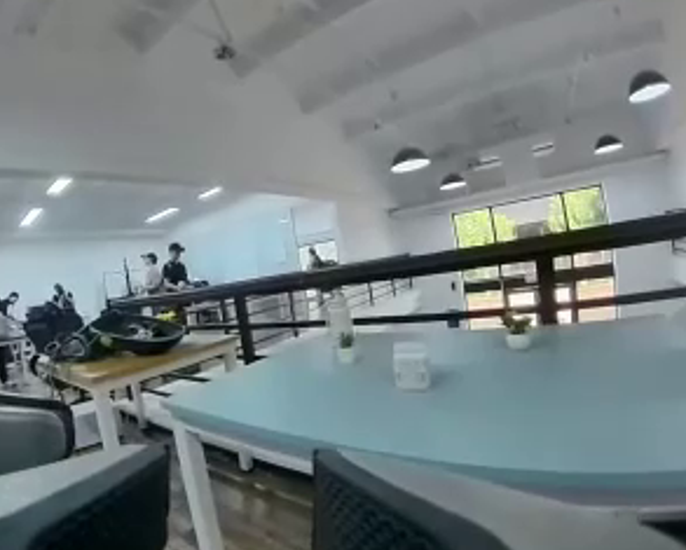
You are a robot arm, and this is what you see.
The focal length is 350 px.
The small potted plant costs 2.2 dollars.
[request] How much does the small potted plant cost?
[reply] The small potted plant costs 2.2 dollars.
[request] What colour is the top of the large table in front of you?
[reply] The tabletop is light blue.
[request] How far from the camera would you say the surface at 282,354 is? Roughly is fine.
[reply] 1.2 m
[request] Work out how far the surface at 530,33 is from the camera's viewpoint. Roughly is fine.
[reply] 4.2 m
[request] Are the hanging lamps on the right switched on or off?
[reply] On
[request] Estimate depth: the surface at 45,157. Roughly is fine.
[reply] 2.1 m
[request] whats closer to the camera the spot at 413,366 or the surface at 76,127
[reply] The spot at 413,366
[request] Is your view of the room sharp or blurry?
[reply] Blurry
